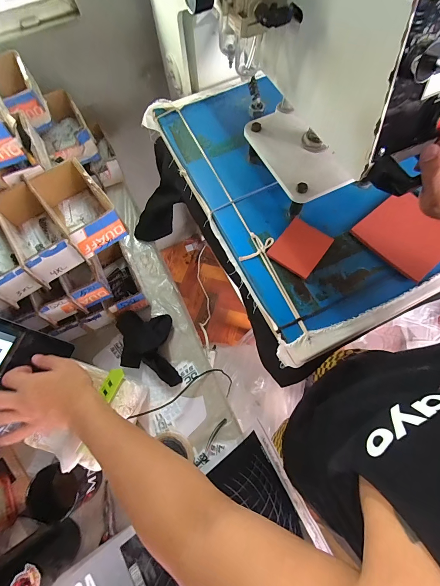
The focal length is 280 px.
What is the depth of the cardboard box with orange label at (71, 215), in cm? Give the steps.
Edge pixels: (48, 170), (106, 248)
Physical size ≈ 17.7 cm
Size in pixels = sqrt((106 - 48)^2 + (248 - 170)^2) = 97 px
Depth = focal length * physical size / size in pixels = 280 * 17.7 / 97 = 51.1 cm
